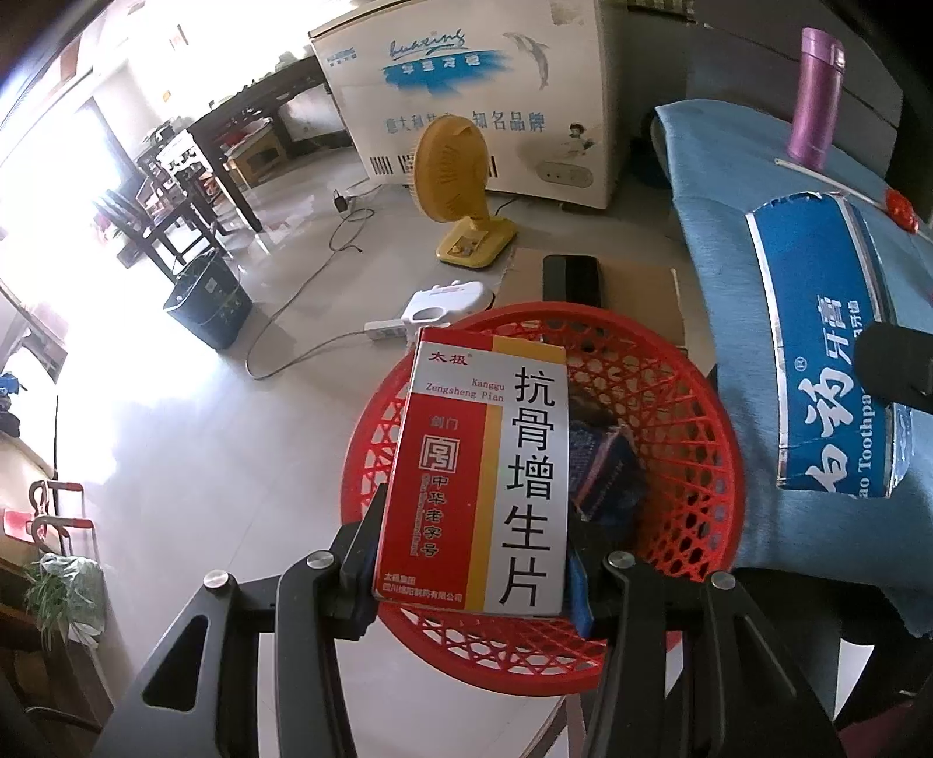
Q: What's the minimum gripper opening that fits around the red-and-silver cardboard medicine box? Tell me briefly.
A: Looks like 0.045 m.
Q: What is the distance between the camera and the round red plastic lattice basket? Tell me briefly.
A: About 0.194 m.
